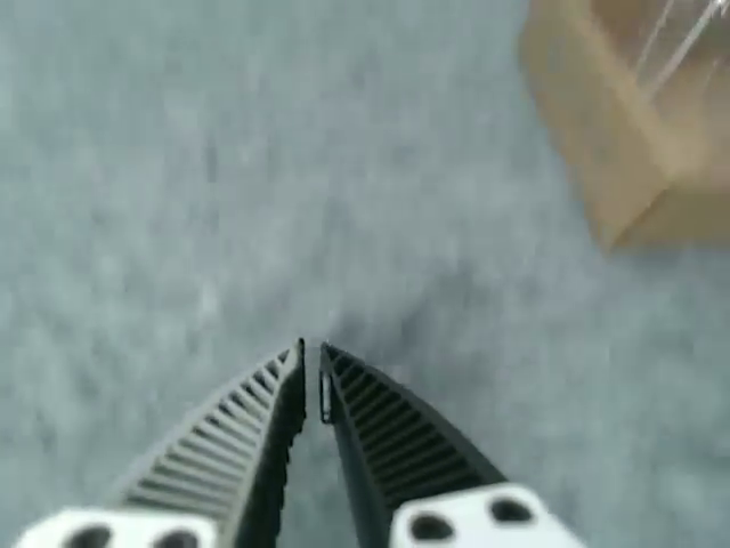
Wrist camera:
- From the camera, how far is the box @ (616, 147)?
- approx. 209 millimetres
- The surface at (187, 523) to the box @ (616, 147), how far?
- approx. 206 millimetres
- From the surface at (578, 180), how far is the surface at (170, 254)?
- approx. 179 millimetres
